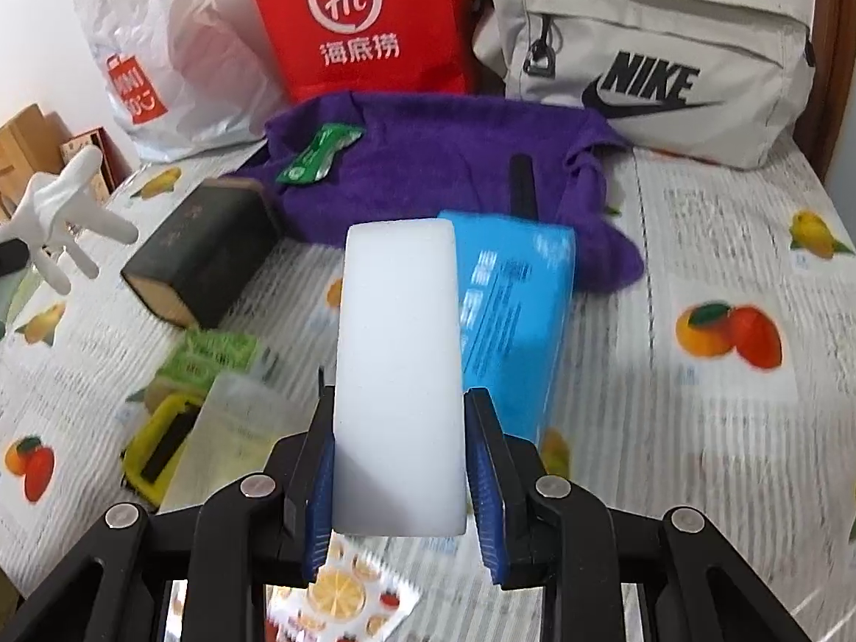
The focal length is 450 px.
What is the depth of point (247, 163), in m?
0.445
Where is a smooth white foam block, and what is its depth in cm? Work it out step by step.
Location: (397, 377)
Opposite edges: (335, 376), (460, 378)
Size in the image = √((460 − 335)² + (378 − 376)²) = 125 px
Actual size ≈ 3.0 cm
Distance from the camera = focal length × actual size / size in the image = 450 × 3.0 / 125 = 10.8 cm
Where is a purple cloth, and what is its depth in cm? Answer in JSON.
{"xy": [430, 154], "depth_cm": 43.3}
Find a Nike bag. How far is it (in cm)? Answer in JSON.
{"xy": [700, 68], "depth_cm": 31.6}
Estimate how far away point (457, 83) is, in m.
0.472
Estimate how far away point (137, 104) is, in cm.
47.3
